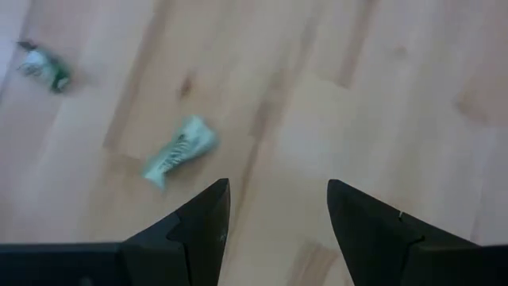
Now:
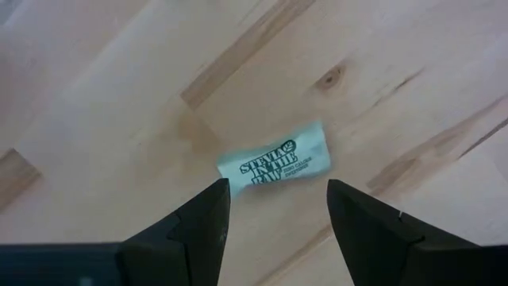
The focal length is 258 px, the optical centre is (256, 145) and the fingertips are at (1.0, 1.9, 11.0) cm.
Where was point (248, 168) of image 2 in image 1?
[163, 165]
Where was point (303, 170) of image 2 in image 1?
[196, 147]
